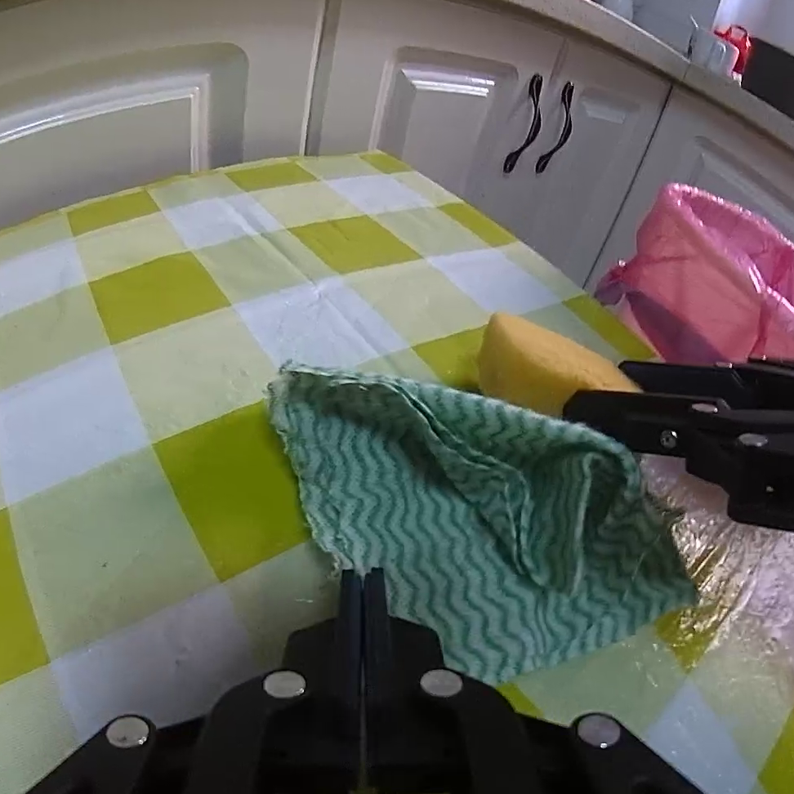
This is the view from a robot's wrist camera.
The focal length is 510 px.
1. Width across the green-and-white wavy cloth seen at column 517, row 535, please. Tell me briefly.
9.0 centimetres, roughly.
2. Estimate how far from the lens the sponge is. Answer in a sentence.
It's about 15.6 centimetres away.
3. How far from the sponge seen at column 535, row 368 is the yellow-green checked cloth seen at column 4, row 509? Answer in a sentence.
The distance is about 18.2 centimetres.
